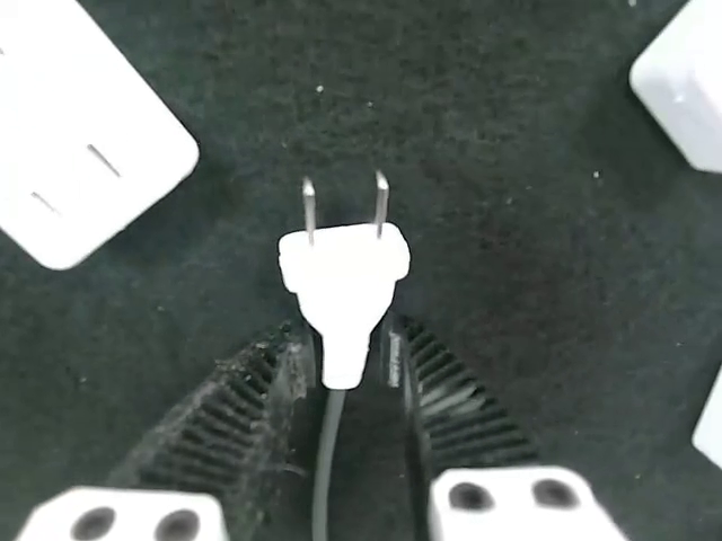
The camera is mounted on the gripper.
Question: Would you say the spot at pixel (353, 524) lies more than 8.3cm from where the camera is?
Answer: yes

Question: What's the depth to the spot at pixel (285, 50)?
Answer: about 9.1cm

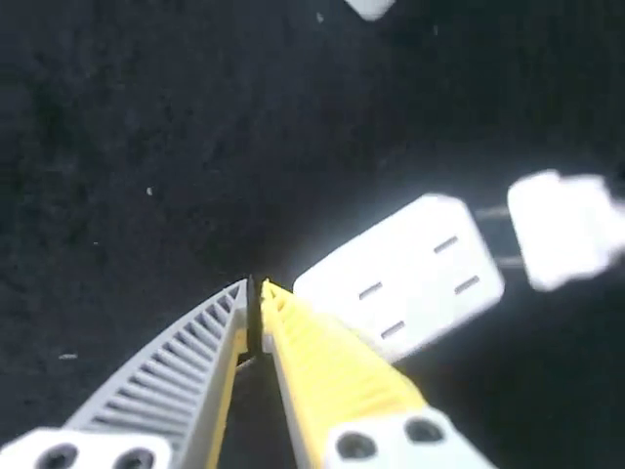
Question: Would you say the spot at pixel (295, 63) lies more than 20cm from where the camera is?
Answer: no

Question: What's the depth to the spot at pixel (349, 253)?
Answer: about 11.5cm

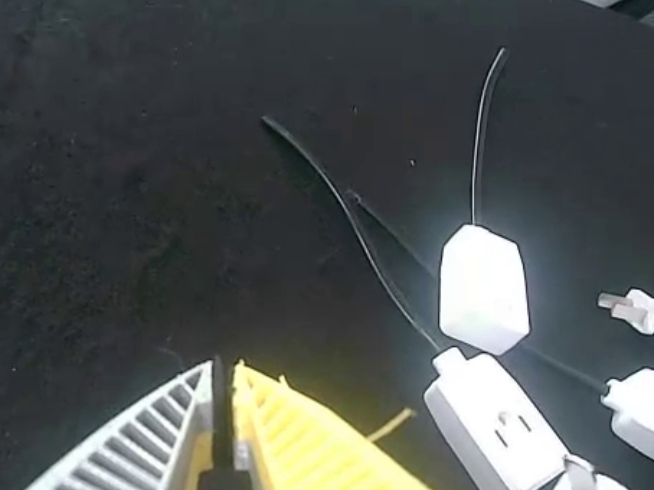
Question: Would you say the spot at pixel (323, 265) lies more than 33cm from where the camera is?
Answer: no

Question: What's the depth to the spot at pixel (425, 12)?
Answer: about 36.2cm

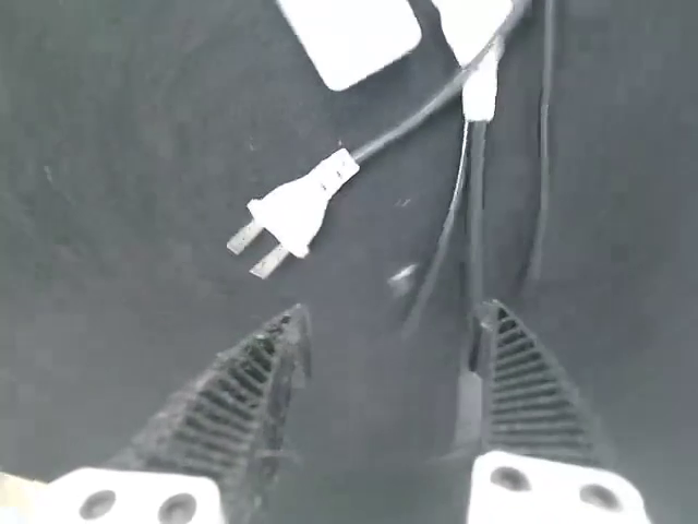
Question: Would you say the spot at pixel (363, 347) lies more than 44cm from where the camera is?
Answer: no

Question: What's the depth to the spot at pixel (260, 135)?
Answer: about 16.6cm

